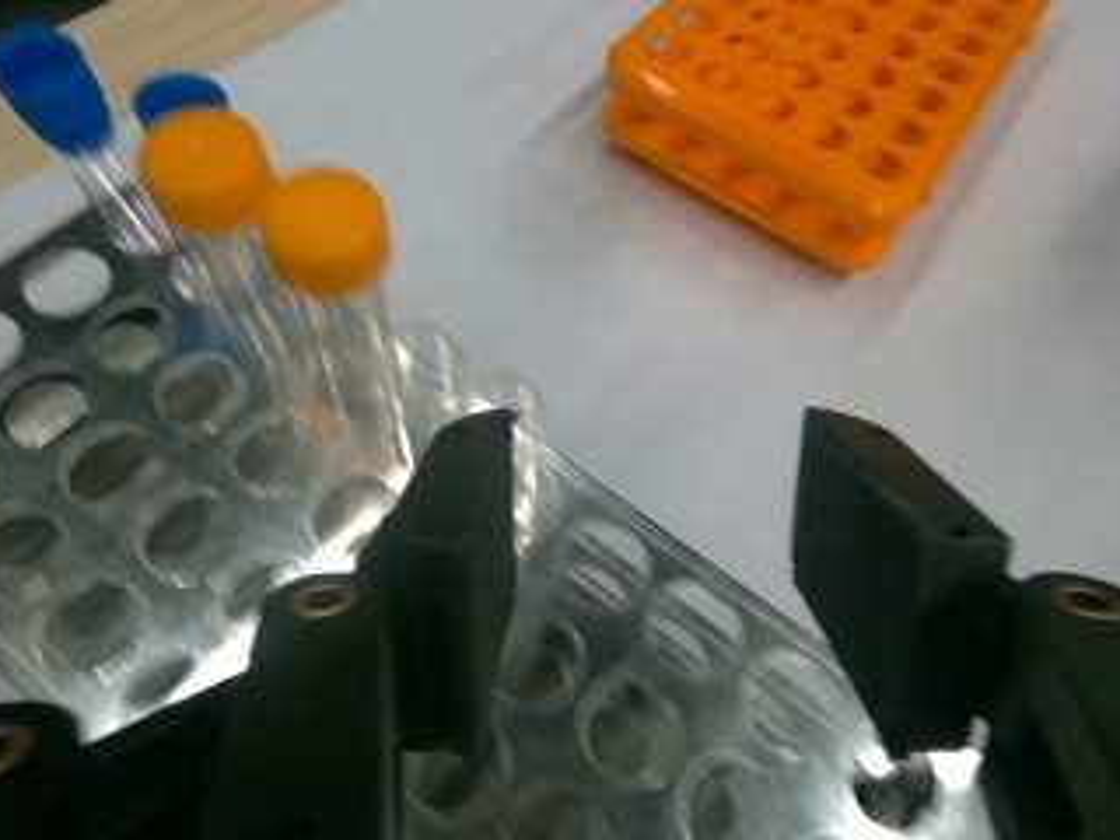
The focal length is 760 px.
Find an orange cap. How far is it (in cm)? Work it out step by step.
Position in the image: (208, 176)
Opposite edges: (179, 114), (236, 230)
Apparent span = sqrt((236 - 179)^2 + (230 - 114)^2) = 129 px
Real span: about 2.2 cm
Distance from the camera = focal length * real span / apparent span = 760 * 2.2 / 129 = 13.0 cm
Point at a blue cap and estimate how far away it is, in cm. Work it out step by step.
Position in the image: (40, 75)
Opposite edges: (23, 118), (83, 58)
Apparent span = sqrt((83 - 23)^2 + (118 - 58)^2) = 85 px
Real span: about 1.6 cm
Distance from the camera = focal length * real span / apparent span = 760 * 1.6 / 85 = 14.3 cm
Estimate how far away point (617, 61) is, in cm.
27.6
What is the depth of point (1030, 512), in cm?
26.1
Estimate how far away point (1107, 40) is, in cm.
39.3
